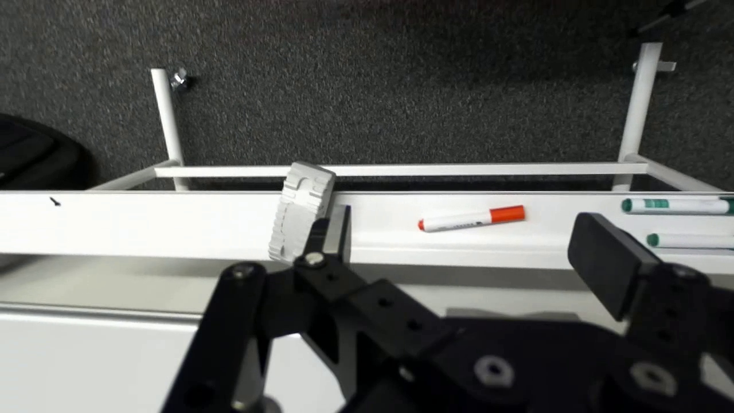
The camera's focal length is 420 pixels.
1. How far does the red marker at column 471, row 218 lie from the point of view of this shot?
~21 in.
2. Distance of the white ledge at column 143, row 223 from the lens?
~25 in.
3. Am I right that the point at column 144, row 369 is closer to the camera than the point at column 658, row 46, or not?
Yes.
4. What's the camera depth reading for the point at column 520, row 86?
~42 in.
